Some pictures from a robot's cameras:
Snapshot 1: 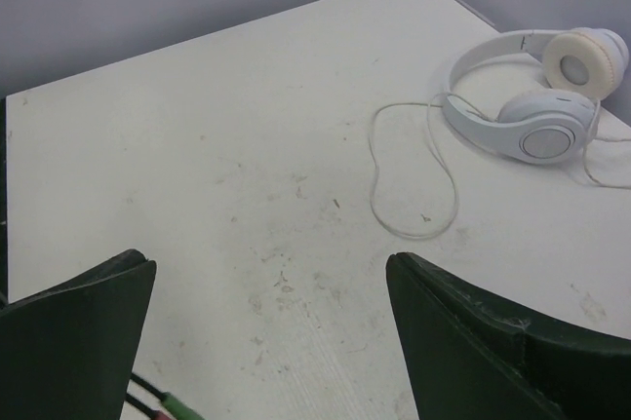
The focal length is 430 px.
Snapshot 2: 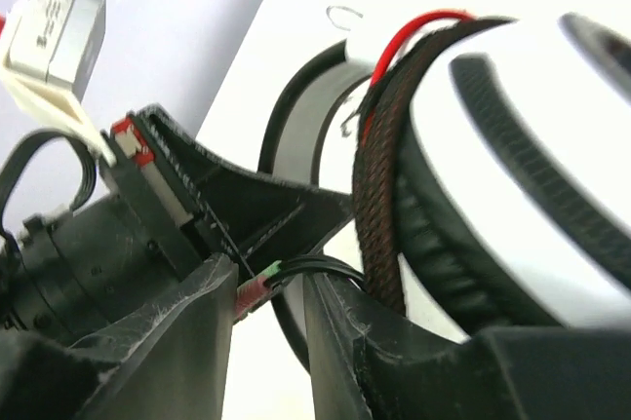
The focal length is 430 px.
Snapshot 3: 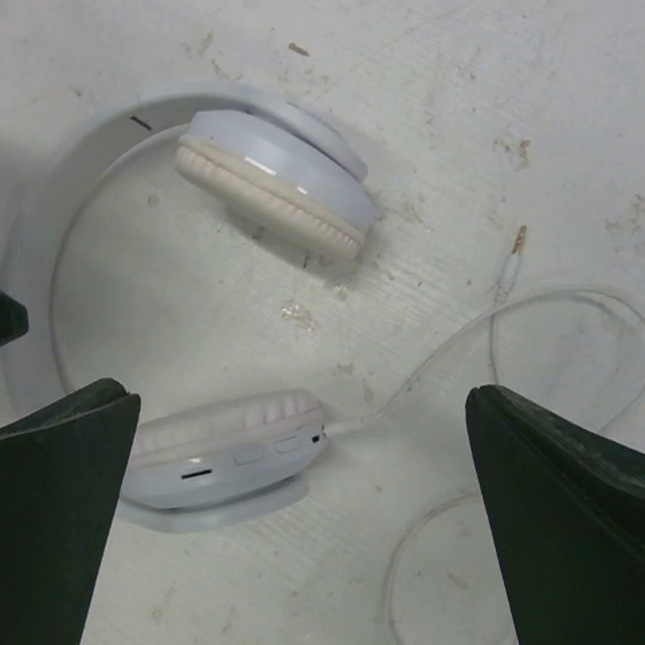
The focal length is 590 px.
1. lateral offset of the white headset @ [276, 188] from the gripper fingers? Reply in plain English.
In the left-right direction, the white headset @ [276, 188] is displaced from the claw by 1.0 cm to the left.
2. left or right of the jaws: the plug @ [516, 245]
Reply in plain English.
To bring the tool in line with the plug @ [516, 245], nudge it right.
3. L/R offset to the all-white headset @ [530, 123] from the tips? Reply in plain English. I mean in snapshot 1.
The horizontal offset in the image from the tool tip to the all-white headset @ [530, 123] is 25.6 cm to the right.
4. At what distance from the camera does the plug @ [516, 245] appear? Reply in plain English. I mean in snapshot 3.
Relative to the camera, the plug @ [516, 245] sits at a depth of 27.8 cm.
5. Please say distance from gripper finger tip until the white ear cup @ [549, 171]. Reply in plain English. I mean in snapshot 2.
From the fingertips, the distance to the white ear cup @ [549, 171] comes to 9.0 cm.
